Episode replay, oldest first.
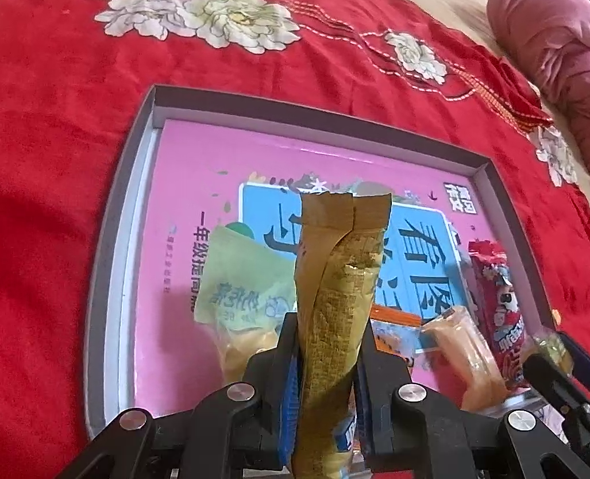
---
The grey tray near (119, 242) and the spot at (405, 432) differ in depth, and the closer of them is the spot at (405, 432).
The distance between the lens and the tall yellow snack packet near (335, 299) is 9 cm.
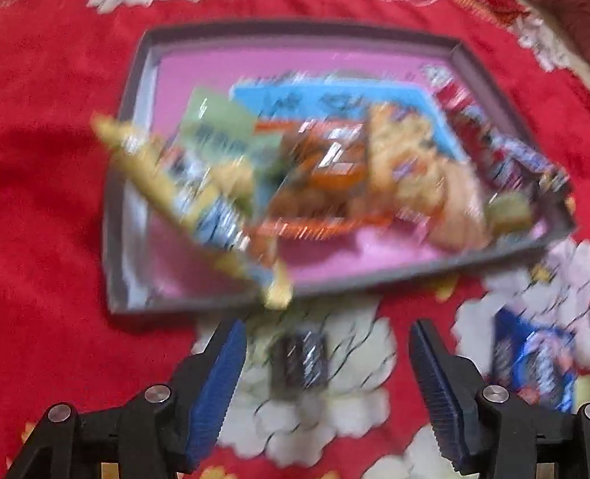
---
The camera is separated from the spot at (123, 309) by 14 cm.
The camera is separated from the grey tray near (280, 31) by 27 cm.
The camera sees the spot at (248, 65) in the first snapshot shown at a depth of 28 cm.
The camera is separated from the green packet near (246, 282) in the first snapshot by 17 cm.
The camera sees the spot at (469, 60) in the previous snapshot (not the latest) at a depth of 43 cm.
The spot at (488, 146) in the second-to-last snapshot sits 36 cm from the camera.
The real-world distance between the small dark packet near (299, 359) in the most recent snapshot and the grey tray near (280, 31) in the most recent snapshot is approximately 26 cm.
